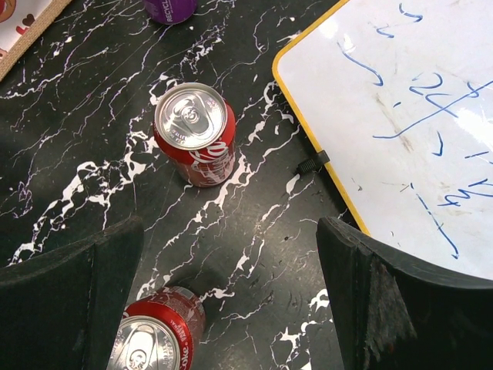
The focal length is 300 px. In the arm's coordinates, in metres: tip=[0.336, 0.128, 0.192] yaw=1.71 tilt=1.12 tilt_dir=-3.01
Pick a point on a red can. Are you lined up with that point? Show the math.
Red can: pixel (194, 126)
Spot straight below the gripper: (233, 243)
Offset right in the picture: about -0.028 m
Offset up in the picture: about 0.078 m
Picture right, in the arm's axes = (cos(yaw), sin(yaw)) = (cos(1.71), sin(1.71)) = (-0.139, 0.990)
Picture up, in the arm's axes = (-sin(yaw), cos(yaw)) = (-0.990, -0.139)
Move = offset right * picture right + offset up * picture up = -0.028 * (-0.139, 0.990) + 0.078 * (-0.990, -0.139) = (-0.073, -0.039) m
New position = tip + move = (0.336, 0.128) + (-0.073, -0.039) = (0.263, 0.089) m
Distance to move = sqrt((-0.073)^2 + (-0.039)^2) = 0.083 m
Lined up (within 0.02 m)? 0.083 >= 0.02, so no
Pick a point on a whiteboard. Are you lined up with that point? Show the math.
Whiteboard: pixel (386, 82)
Spot straight below the gripper: (233, 243)
Offset right in the picture: about 0.142 m
Offset up in the picture: about 0.141 m
Picture right, in the arm's axes = (cos(yaw), sin(yaw)) = (cos(1.71), sin(1.71)) = (-0.139, 0.990)
Picture up, in the arm's axes = (-sin(yaw), cos(yaw)) = (-0.990, -0.139)
Move = offset right * picture right + offset up * picture up = 0.142 * (-0.139, 0.990) + 0.141 * (-0.990, -0.139) = (-0.159, 0.121) m
New position = tip + move = (0.336, 0.128) + (-0.159, 0.121) = (0.177, 0.249) m
Distance to move = sqrt((-0.159)^2 + 0.121^2) = 0.200 m
Lined up (within 0.02 m)? 0.200 >= 0.02, so no
